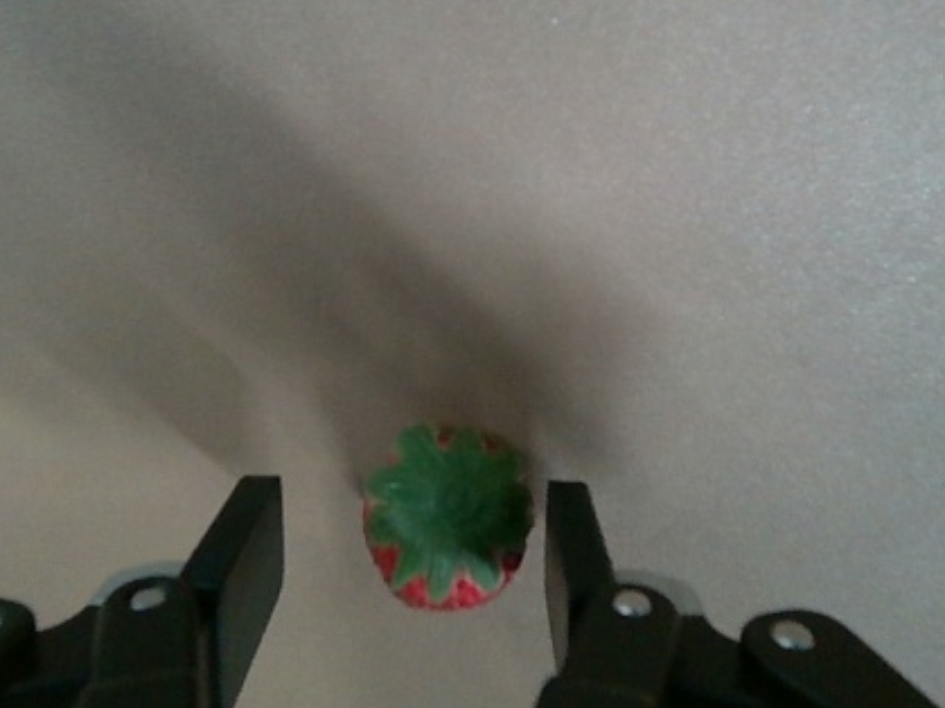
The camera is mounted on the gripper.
required jaw opening for the strawberry near column 447, row 510 ... 1.2 inches
camera depth of the strawberry near column 447, row 510 ... 6.1 inches
